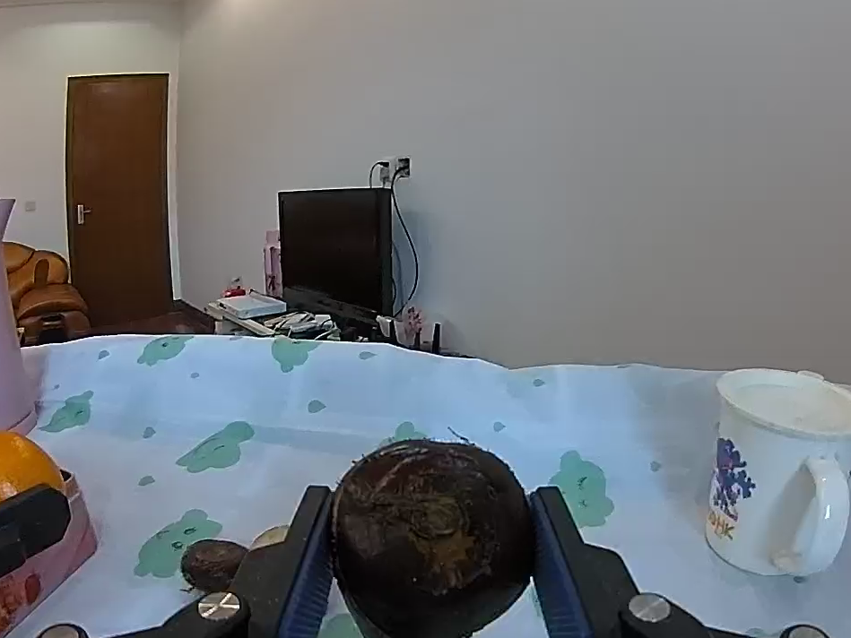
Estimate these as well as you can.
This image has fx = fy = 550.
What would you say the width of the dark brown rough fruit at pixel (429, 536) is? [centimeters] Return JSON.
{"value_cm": 4.1}
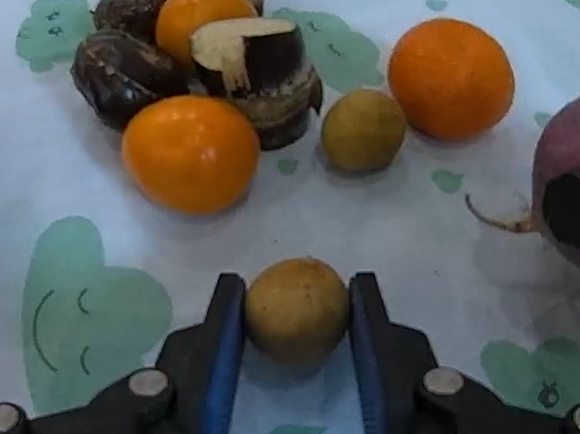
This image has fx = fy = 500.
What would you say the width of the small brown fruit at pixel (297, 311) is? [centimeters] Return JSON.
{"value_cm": 2.3}
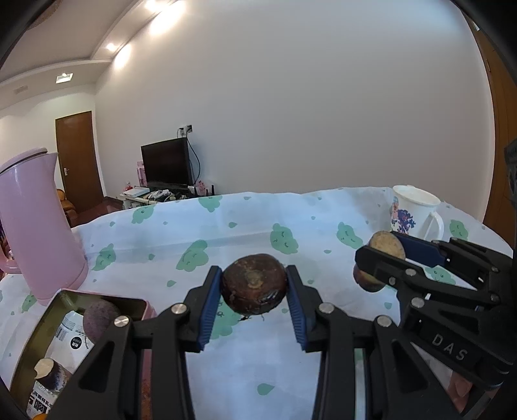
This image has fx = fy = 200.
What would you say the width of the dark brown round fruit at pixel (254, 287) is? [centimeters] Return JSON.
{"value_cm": 3.7}
